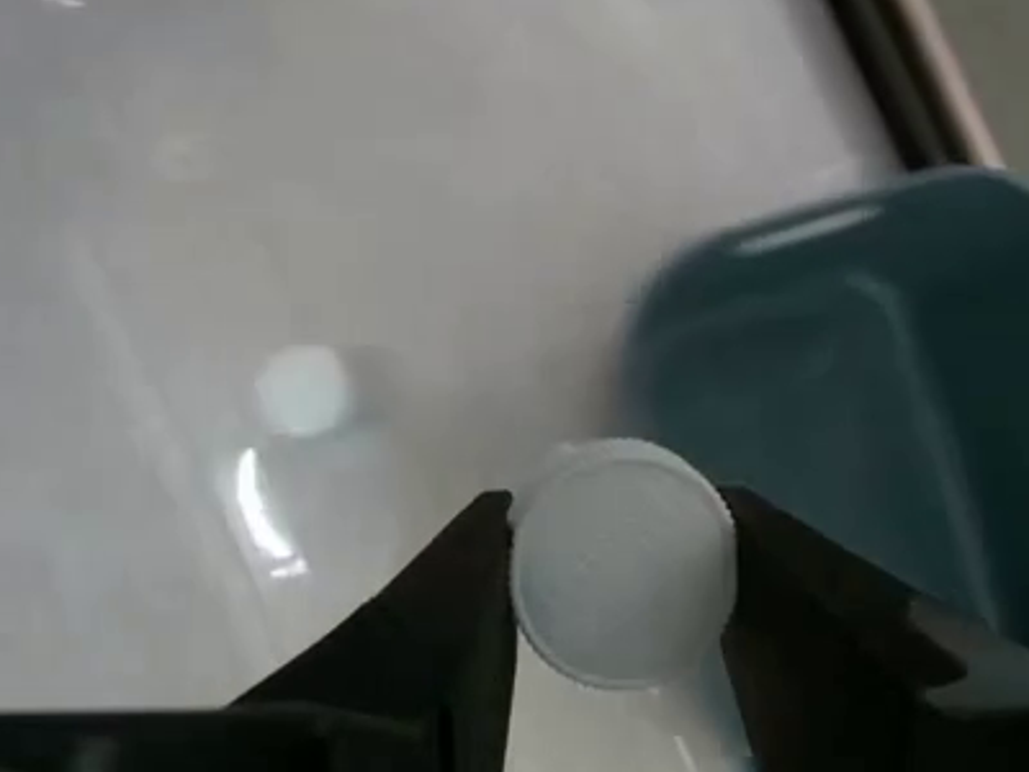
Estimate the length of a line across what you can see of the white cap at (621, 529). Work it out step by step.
Real size: about 2.7 cm
Edge pixels: (619, 440), (627, 684)
Apparent size = sqrt((627 - 619)^2 + (684 - 440)^2) = 244 px
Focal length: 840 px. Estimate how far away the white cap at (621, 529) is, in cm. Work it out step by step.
Depth = focal length * real size / apparent size = 840 * 2.7 / 244 = 9.3 cm
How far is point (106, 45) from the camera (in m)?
0.299
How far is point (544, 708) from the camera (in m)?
0.300
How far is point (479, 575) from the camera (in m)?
0.081
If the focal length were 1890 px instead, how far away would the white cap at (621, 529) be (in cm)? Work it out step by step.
Depth = focal length * real size / apparent size = 1890 * 2.7 / 244 = 20.9 cm
